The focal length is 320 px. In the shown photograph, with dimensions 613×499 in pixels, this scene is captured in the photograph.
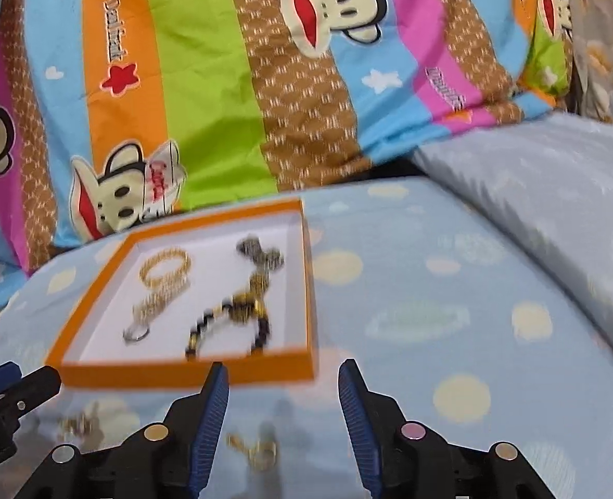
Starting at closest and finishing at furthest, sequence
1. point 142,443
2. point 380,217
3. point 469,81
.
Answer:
point 142,443 → point 380,217 → point 469,81

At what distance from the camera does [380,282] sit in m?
0.25

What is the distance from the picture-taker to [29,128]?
0.44 metres

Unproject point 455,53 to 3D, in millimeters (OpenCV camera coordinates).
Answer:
(292, -390, 496)

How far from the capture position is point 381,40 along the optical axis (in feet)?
1.56

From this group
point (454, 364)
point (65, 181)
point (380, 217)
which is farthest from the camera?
point (65, 181)

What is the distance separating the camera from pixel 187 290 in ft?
0.91

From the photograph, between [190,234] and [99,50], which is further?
[99,50]

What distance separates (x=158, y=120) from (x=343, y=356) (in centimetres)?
44.8

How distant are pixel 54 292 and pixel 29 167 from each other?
0.35 metres

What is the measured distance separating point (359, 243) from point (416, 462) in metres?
0.25

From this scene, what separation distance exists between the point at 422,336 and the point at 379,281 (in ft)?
0.21

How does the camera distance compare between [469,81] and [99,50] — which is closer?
[99,50]

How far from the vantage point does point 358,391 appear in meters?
0.09

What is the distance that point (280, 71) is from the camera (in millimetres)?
473

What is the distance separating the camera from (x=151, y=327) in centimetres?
24.2

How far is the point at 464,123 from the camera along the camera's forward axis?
0.45 meters

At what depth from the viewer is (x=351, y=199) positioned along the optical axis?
0.39 metres

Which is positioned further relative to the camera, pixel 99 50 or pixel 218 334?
pixel 99 50

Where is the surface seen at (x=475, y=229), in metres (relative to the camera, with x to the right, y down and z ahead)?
(0.171, -0.024, 0.295)

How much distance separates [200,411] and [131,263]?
0.30 meters

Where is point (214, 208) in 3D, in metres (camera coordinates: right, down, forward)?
(-0.127, -0.059, 0.433)

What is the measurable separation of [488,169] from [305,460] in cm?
35.7
